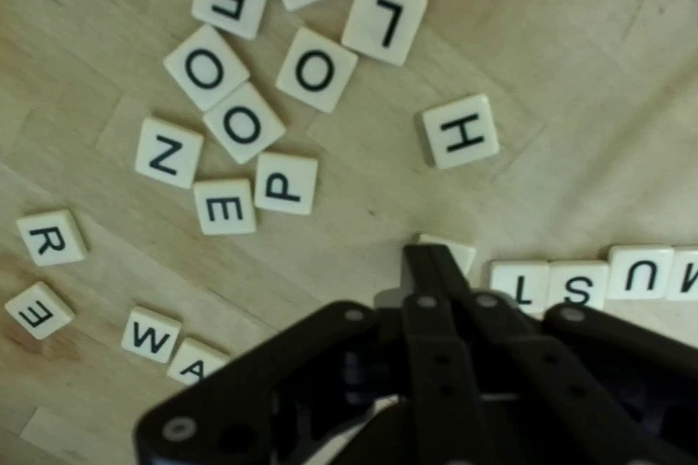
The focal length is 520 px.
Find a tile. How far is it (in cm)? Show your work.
Location: (317, 68)
Edges: (300, 100), (330, 40)
Size in the image = sqrt((330 - 300)^2 + (100 - 40)^2) = 67 px
Physical size: about 1.9 cm
Depth = focal length * physical size / size in the image = 520 * 1.9 / 67 = 14.7 cm
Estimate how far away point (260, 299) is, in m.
0.189
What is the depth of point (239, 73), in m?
0.151
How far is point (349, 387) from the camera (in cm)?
12.3
